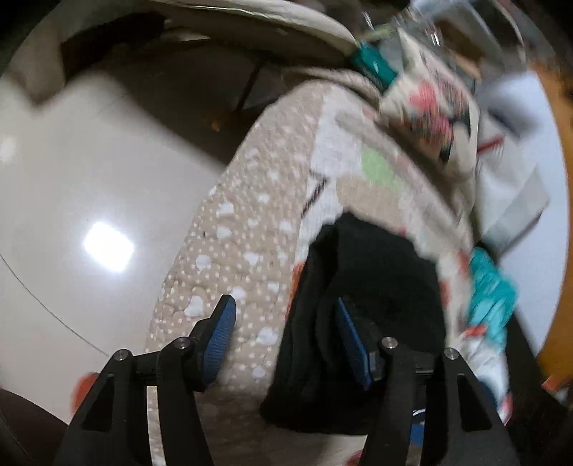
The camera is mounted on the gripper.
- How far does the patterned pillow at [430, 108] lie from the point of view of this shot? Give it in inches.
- Maybe 12.4 in.
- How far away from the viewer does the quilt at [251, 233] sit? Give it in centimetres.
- Estimated at 18.2 cm.
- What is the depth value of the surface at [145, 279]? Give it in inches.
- Somewhere near 15.3 in.
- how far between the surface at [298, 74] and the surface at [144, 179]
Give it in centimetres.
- I'd say 42.8 cm.
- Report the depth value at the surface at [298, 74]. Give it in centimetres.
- Approximately 36.2 cm.
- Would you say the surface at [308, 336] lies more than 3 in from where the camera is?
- yes
